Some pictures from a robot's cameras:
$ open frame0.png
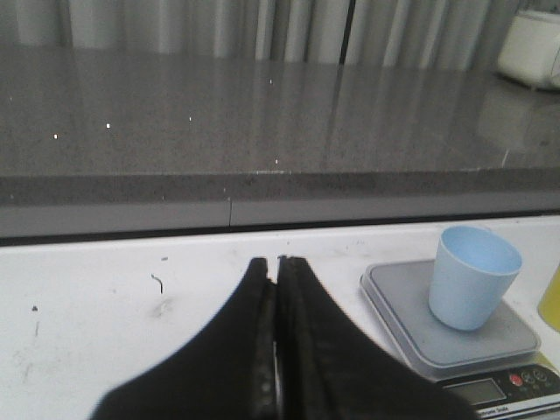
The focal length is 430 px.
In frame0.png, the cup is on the right.
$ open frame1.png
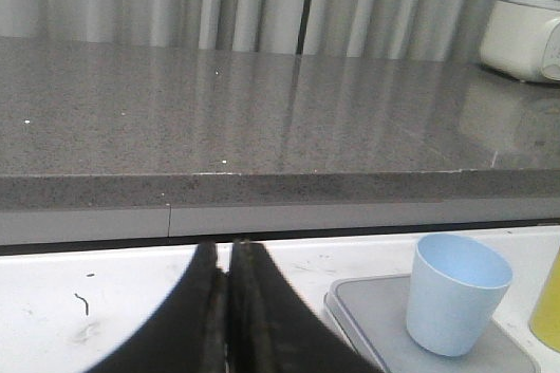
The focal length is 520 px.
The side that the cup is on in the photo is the right.
